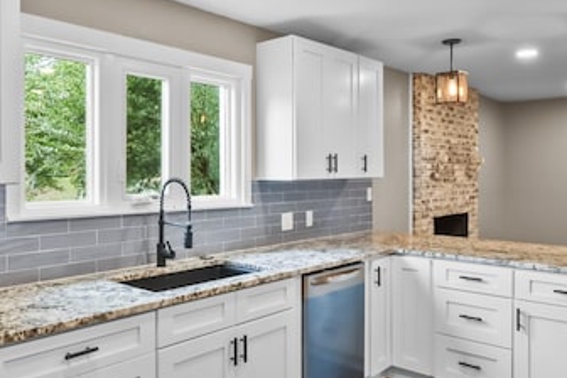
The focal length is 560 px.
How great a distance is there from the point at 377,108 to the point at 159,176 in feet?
6.20

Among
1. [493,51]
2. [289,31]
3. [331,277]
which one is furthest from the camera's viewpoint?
[493,51]

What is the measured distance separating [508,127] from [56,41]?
6.50m

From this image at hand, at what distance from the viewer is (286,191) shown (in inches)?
154

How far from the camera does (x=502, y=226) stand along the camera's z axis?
7643 millimetres

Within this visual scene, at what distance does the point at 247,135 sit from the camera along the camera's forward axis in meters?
3.56

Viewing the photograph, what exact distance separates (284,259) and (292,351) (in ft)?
1.83

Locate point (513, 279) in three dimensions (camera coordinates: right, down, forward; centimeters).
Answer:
(126, 50, 324)

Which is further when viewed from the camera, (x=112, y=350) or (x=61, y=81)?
(x=61, y=81)

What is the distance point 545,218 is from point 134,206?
6.08m

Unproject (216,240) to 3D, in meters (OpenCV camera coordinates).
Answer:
(-0.40, 0.31, 3.33)

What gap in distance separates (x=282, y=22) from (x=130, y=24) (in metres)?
1.08

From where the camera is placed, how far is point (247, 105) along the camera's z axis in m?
3.57

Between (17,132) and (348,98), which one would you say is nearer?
(17,132)

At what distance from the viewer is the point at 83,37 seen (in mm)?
2612

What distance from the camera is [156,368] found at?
2125mm

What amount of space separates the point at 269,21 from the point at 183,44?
651 mm

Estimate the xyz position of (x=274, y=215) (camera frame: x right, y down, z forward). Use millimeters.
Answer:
(-73, 179, 3792)

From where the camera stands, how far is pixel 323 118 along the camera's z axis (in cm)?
372

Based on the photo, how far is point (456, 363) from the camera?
3467mm

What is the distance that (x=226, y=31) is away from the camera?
346 centimetres

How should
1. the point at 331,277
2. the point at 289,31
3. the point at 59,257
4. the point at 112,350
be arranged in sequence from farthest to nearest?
the point at 289,31
the point at 331,277
the point at 59,257
the point at 112,350

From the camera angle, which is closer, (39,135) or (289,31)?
(39,135)
